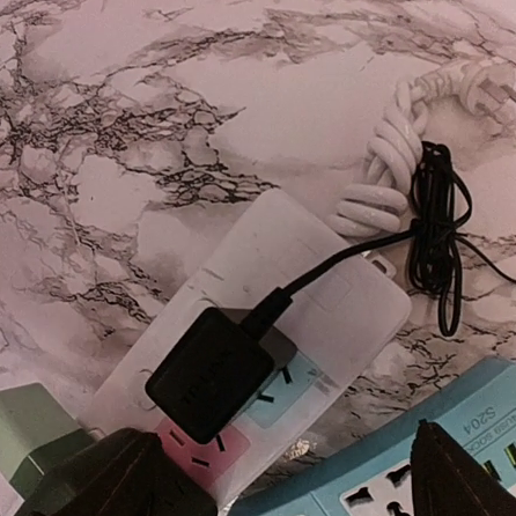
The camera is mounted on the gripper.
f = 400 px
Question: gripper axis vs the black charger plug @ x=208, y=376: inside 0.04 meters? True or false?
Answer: true

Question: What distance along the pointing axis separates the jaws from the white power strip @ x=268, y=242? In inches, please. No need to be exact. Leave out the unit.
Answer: 3

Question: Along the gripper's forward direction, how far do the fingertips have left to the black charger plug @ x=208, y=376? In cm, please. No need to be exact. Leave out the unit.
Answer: 2

